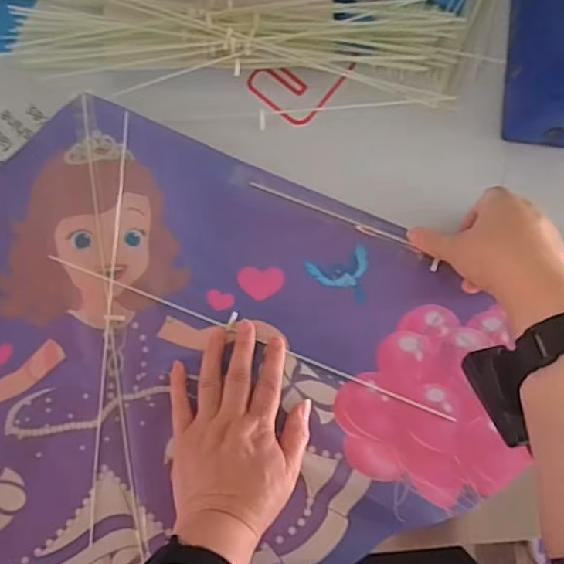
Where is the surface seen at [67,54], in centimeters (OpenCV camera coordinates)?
(-19.3, -20.1, 50.4)

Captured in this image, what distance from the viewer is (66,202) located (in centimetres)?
47.6

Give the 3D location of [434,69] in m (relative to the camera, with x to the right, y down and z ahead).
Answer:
(0.129, -0.183, 0.529)

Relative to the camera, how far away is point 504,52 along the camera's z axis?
542mm

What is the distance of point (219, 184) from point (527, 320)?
26.3cm

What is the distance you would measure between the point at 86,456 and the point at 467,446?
0.307 meters

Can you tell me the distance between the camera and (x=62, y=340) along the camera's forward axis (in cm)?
45.7

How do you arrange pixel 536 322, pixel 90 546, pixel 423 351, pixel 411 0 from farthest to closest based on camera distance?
1. pixel 411 0
2. pixel 423 351
3. pixel 90 546
4. pixel 536 322

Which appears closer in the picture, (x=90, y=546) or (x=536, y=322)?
(x=536, y=322)

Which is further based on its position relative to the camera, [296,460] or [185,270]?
[185,270]

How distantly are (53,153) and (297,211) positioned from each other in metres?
0.219

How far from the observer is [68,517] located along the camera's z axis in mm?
425

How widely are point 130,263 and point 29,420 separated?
155 millimetres

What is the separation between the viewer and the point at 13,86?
495 mm

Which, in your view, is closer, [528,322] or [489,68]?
[528,322]

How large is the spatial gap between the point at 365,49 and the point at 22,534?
0.500 meters

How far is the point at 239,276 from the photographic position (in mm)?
480

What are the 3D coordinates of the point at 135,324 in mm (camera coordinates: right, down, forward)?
(-123, 36, 459)

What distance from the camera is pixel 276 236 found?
48.9 centimetres

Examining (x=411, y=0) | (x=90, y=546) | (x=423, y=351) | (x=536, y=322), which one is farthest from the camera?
(x=411, y=0)

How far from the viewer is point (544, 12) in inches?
19.12

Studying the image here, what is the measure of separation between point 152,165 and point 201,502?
0.281 meters

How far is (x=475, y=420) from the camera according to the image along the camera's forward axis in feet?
1.537
